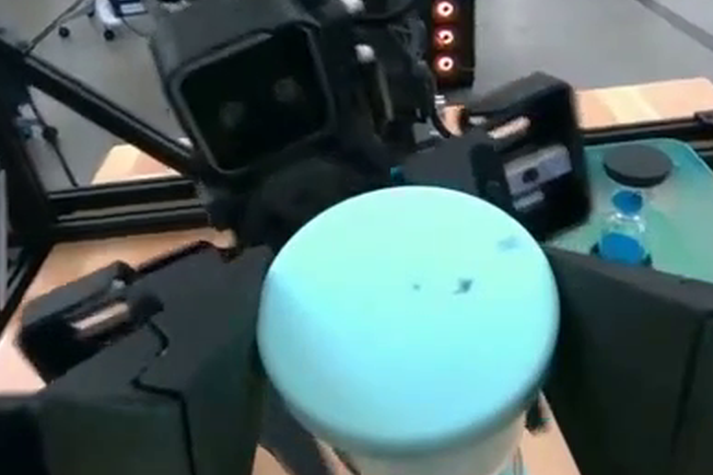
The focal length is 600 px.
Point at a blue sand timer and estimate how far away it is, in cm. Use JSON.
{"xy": [409, 323], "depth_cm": 8.3}
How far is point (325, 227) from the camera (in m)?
0.097
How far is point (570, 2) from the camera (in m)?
3.291
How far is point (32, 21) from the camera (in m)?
3.658
